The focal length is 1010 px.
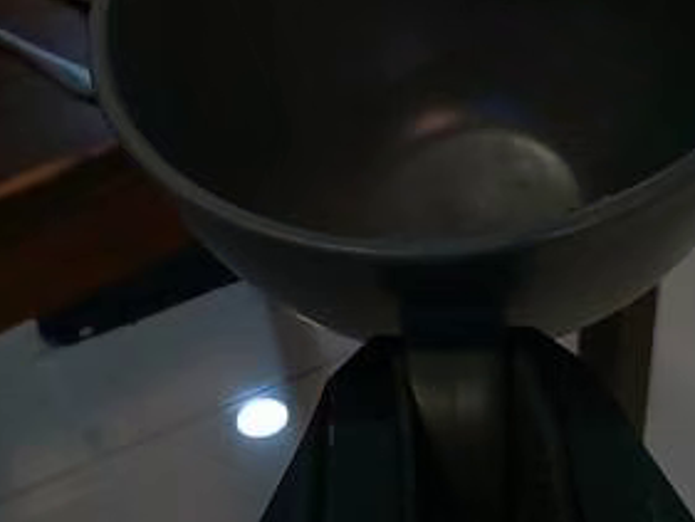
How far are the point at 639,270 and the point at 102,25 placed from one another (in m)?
0.064

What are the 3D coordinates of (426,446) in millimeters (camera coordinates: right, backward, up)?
(7, -94, -17)

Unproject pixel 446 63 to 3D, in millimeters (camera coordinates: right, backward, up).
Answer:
(16, -159, 32)

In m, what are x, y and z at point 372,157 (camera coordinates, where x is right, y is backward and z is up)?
(0.004, -0.159, 0.017)

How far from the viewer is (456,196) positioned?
15.3 centimetres

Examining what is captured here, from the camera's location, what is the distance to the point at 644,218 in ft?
0.306

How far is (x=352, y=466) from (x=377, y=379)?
13 mm

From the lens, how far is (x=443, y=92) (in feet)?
0.529

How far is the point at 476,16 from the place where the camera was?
0.154 m

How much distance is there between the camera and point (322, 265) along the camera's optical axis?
0.319 feet

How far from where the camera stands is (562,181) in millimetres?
151

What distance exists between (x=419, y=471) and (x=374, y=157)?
0.075 m

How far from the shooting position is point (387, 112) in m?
0.160

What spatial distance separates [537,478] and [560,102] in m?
0.082

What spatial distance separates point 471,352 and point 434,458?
0.011m

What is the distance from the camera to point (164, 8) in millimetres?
128

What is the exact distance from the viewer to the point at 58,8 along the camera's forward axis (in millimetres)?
493
